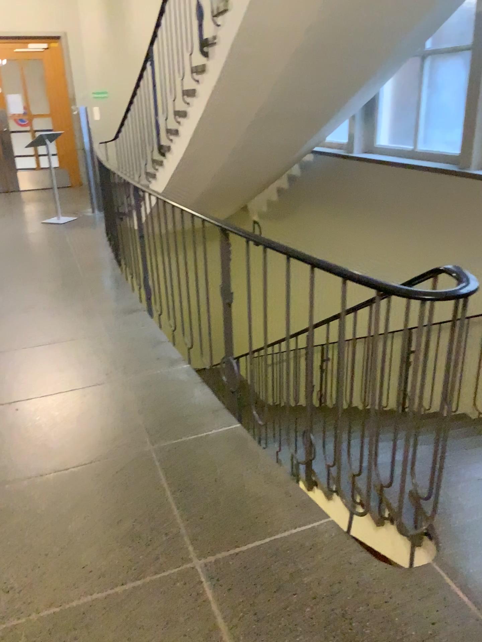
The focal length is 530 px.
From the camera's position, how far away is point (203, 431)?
2414mm

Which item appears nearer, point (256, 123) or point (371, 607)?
point (371, 607)

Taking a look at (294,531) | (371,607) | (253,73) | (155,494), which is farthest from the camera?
(253,73)

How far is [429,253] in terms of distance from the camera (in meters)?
4.50

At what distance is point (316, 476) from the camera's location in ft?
9.90

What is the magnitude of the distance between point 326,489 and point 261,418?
925mm

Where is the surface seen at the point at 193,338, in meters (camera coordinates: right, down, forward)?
(-0.25, 0.13, 2.82)

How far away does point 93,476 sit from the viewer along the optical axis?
2.15 meters

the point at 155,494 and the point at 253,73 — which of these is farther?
the point at 253,73

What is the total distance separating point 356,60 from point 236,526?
3.28 metres

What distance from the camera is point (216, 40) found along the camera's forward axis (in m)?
3.65

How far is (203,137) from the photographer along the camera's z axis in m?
4.69

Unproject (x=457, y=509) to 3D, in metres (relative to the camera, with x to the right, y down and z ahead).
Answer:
(0.73, 0.66, 1.79)

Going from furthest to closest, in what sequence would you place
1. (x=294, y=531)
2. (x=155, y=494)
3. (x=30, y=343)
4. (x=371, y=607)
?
(x=30, y=343) → (x=155, y=494) → (x=294, y=531) → (x=371, y=607)

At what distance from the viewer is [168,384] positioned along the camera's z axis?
283 centimetres

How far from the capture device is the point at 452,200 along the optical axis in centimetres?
425

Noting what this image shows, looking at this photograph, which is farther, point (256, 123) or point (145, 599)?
point (256, 123)

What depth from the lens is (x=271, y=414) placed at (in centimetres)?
358

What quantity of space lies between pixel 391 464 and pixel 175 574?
807mm

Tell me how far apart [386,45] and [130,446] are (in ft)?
10.3

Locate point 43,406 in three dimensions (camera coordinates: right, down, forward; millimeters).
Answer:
(-991, 464, 2676)

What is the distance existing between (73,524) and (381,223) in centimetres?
397

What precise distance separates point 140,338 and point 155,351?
24cm
